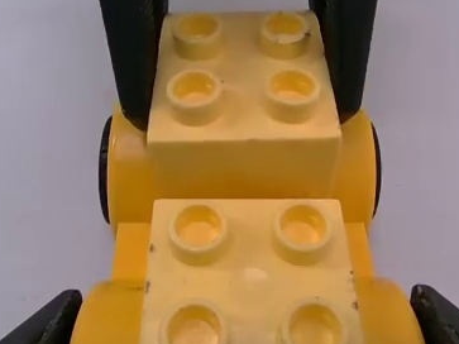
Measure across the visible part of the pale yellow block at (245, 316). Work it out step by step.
True size ≈ 3.2 cm
Opposite edges: (143, 316), (358, 316)
Apparent size = 358 - 143 = 215 px
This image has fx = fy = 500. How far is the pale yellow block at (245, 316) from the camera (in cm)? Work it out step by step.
Distance = focal length * true size / apparent size = 500 * 3.2 / 215 = 7.4 cm
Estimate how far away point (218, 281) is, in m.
0.076
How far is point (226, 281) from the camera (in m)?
0.076
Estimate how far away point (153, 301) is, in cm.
7.4
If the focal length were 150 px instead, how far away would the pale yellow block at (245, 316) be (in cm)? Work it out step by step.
Distance = focal length * true size / apparent size = 150 * 3.2 / 215 = 2.2 cm
